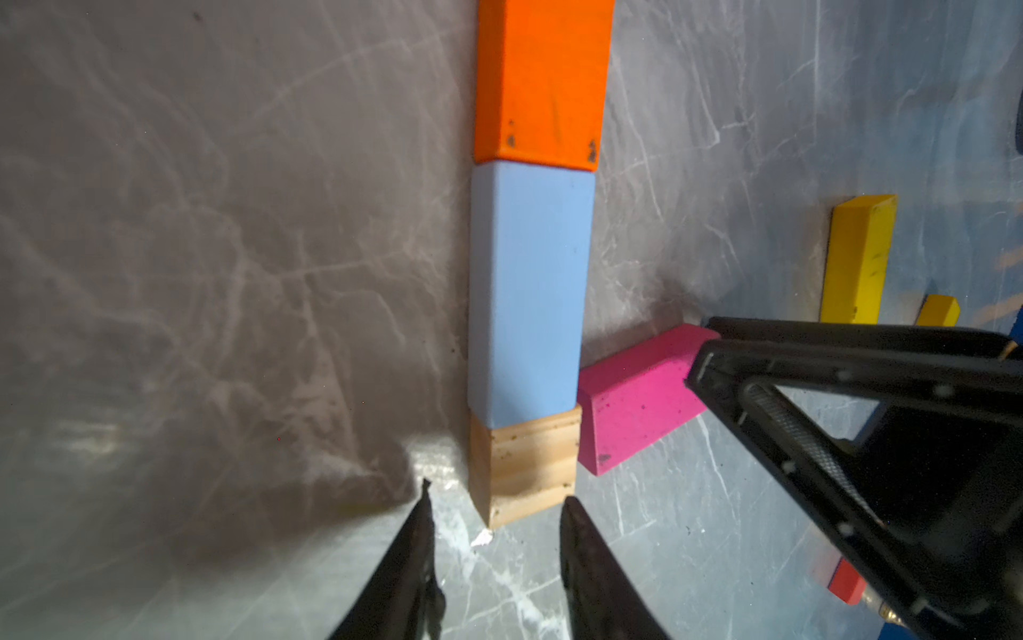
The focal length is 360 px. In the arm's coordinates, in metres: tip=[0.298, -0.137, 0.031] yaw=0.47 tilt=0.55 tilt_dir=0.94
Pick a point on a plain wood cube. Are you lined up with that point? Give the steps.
Plain wood cube: at (526, 465)
Spot straight below the gripper: (495, 510)
Offset right in the picture ≈ 0.010 m
Offset up in the picture ≈ 0.011 m
Picture right, in the arm's axes = (cos(yaw), sin(yaw)) = (cos(0.47), sin(0.47)) = (0.892, 0.453)
Picture up, in the arm's axes = (-sin(yaw), cos(yaw)) = (-0.453, 0.892)
Move = offset right × picture right + offset up × picture up = 0.010 × (0.892, 0.453) + 0.011 × (-0.453, 0.892) = (0.004, 0.014) m
Goal = tip + move = (0.298, -0.137) + (0.004, 0.014) = (0.302, -0.123) m
Distance to move = √(0.004² + 0.014²) = 0.015 m
Lined up (within 0.02 m)? 0.015 < 0.02, so yes
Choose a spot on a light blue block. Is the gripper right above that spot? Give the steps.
Light blue block: at (532, 287)
Spot straight below the gripper: (495, 510)
Offset right in the picture ≈ 0.010 m
Offset up in the picture ≈ 0.057 m
Picture right, in the arm's axes = (cos(yaw), sin(yaw)) = (cos(0.47), sin(0.47)) = (0.892, 0.453)
Picture up, in the arm's axes = (-sin(yaw), cos(yaw)) = (-0.453, 0.892)
Move = offset right × picture right + offset up × picture up = 0.010 × (0.892, 0.453) + 0.057 × (-0.453, 0.892) = (-0.017, 0.055) m
Goal = tip + move = (0.298, -0.137) + (-0.017, 0.055) = (0.281, -0.082) m
Distance to move = √((-0.017)² + 0.055²) = 0.058 m
Lined up (within 0.02 m)? 0.058 ≥ 0.02, so no
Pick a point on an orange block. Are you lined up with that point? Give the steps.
Orange block: at (542, 82)
Spot straight below the gripper: (495, 510)
Offset right in the picture ≈ 0.011 m
Offset up in the picture ≈ 0.099 m
Picture right, in the arm's axes = (cos(yaw), sin(yaw)) = (cos(0.47), sin(0.47)) = (0.892, 0.453)
Picture up, in the arm's axes = (-sin(yaw), cos(yaw)) = (-0.453, 0.892)
Move = offset right × picture right + offset up × picture up = 0.011 × (0.892, 0.453) + 0.099 × (-0.453, 0.892) = (-0.035, 0.093) m
Goal = tip + move = (0.298, -0.137) + (-0.035, 0.093) = (0.263, -0.044) m
Distance to move = √((-0.035)² + 0.093²) = 0.099 m
Lined up (within 0.02 m)? 0.099 ≥ 0.02, so no
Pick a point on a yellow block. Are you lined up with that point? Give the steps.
Yellow block: at (858, 261)
Spot straight below the gripper: (495, 510)
Offset right in the picture ≈ 0.198 m
Offset up in the picture ≈ 0.055 m
Picture right, in the arm's axes = (cos(yaw), sin(yaw)) = (cos(0.47), sin(0.47)) = (0.892, 0.453)
Picture up, in the arm's axes = (-sin(yaw), cos(yaw)) = (-0.453, 0.892)
Move = offset right × picture right + offset up × picture up = 0.198 × (0.892, 0.453) + 0.055 × (-0.453, 0.892) = (0.152, 0.139) m
Goal = tip + move = (0.298, -0.137) + (0.152, 0.139) = (0.450, 0.002) m
Distance to move = √(0.152² + 0.139²) = 0.206 m
Lined up (within 0.02 m)? 0.206 ≥ 0.02, so no
